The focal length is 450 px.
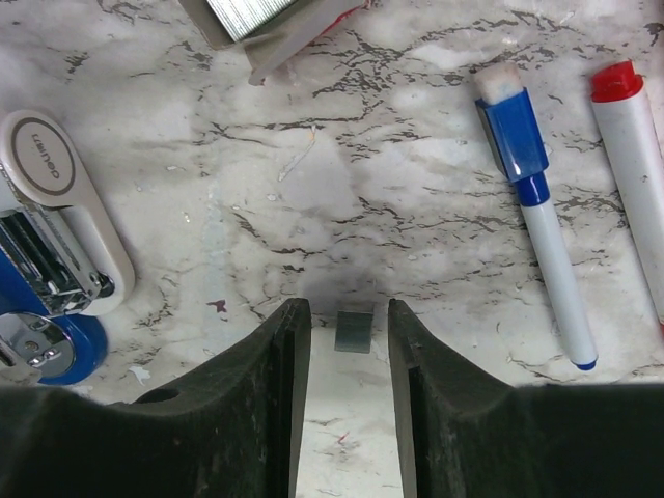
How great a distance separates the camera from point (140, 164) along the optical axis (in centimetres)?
14.0

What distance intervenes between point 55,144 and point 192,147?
0.036m

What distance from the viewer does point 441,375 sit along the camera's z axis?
81 millimetres

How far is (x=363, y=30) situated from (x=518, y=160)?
5.4 centimetres

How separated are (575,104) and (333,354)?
0.377 feet

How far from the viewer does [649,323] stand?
0.505ft

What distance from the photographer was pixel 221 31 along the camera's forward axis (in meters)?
0.118

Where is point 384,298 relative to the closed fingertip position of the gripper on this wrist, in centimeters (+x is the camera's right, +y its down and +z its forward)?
(1.3, -0.3, 0.7)

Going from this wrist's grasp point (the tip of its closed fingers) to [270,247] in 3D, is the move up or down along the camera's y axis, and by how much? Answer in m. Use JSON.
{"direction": "up", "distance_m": 0.020}

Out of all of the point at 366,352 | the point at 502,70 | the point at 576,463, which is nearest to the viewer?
the point at 576,463

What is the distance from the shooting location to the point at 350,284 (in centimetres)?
15.4

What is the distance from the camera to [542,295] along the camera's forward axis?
0.151 metres

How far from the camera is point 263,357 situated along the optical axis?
0.094 metres

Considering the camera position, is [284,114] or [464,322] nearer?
[284,114]

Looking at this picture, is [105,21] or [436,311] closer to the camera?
[105,21]

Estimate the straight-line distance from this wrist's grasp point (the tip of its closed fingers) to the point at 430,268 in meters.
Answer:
0.031

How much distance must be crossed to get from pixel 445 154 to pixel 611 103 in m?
0.045

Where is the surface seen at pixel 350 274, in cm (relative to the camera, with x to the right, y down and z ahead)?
(0.6, 0.9, 15.2)

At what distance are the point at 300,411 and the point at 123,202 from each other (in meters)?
0.085

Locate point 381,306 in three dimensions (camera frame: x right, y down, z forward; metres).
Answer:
(0.018, 0.020, 0.158)

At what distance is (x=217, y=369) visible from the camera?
0.088 metres

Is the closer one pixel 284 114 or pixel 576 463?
pixel 576 463

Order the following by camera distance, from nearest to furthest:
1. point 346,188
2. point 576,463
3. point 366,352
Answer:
point 576,463
point 346,188
point 366,352

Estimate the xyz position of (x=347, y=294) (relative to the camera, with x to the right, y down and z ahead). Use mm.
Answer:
(5, 16, 156)

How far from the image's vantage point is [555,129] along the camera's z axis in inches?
4.99

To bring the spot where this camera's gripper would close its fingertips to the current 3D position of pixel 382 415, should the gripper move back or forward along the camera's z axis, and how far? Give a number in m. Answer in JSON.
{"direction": "forward", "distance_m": 0.032}

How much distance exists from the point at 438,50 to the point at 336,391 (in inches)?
4.96
